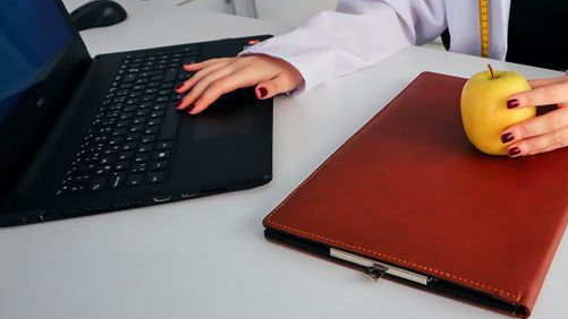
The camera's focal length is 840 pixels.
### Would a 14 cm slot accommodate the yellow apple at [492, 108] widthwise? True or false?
true

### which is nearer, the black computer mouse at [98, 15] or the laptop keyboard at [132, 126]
the laptop keyboard

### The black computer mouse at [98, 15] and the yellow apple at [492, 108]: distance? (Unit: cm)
67.8 cm

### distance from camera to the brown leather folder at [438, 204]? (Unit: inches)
28.2 in

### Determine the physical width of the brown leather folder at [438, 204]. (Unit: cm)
23.2 cm

